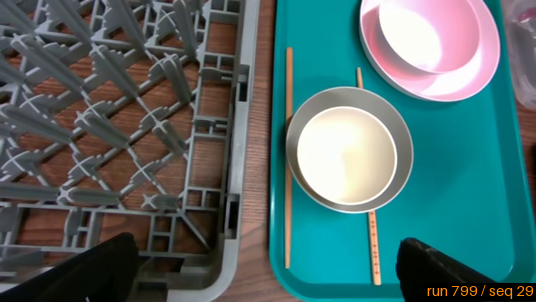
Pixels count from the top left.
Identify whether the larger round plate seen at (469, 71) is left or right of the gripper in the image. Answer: right
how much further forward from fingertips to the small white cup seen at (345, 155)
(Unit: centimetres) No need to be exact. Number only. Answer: 12
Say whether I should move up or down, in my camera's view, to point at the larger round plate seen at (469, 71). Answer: up
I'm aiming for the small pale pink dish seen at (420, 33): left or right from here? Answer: right
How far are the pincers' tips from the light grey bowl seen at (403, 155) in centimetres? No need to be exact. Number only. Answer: 20
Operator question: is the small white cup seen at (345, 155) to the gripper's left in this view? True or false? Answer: False
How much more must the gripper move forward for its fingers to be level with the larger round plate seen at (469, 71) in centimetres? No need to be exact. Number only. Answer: 28
